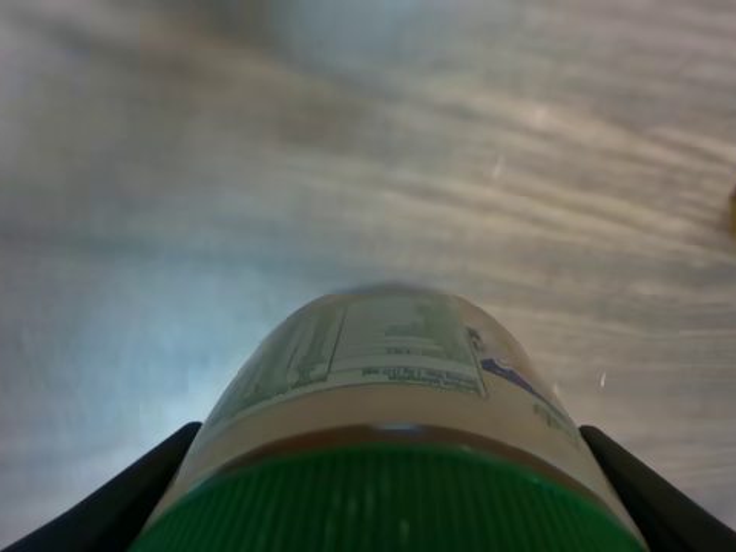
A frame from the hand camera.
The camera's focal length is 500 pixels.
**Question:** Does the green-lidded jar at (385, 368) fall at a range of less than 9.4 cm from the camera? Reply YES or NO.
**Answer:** YES

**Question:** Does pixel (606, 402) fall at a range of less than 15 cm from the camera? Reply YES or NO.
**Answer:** NO

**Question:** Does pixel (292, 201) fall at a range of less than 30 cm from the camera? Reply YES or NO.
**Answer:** YES

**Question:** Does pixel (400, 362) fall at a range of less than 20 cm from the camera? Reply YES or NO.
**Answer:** YES

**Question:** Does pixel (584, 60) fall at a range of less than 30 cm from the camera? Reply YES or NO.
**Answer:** YES

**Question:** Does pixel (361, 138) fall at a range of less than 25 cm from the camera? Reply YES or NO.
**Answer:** YES

